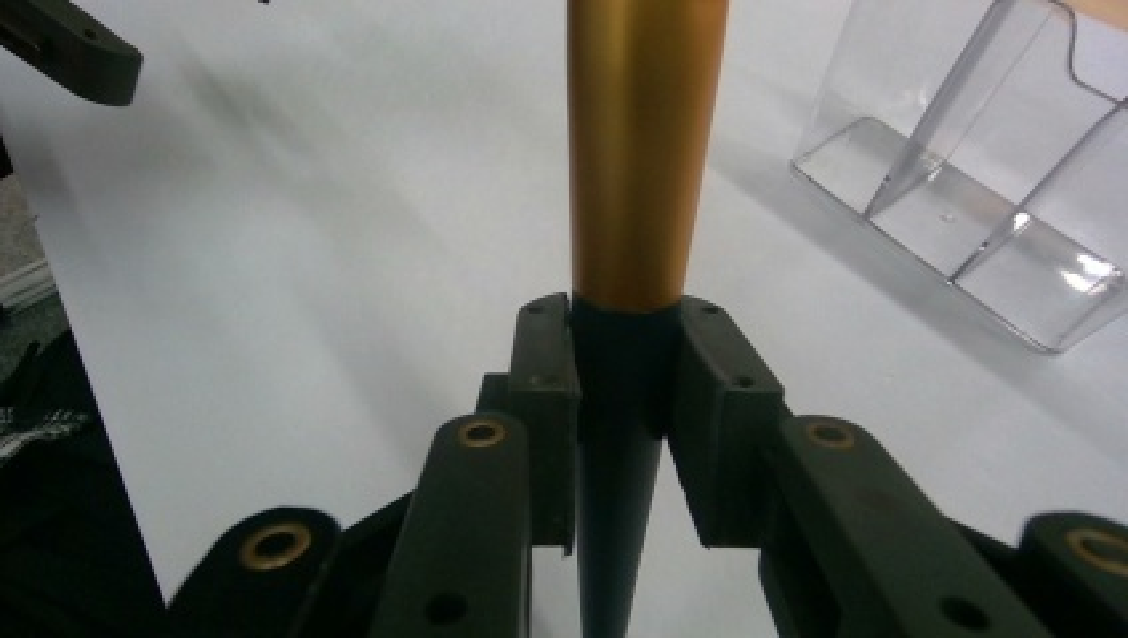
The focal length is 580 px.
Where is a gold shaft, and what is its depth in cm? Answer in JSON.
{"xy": [645, 43], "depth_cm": 6.4}
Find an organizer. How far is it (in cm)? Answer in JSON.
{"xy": [964, 142], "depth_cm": 19.1}
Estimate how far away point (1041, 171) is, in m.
0.177
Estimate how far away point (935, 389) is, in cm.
20.4
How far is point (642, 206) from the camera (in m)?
0.077
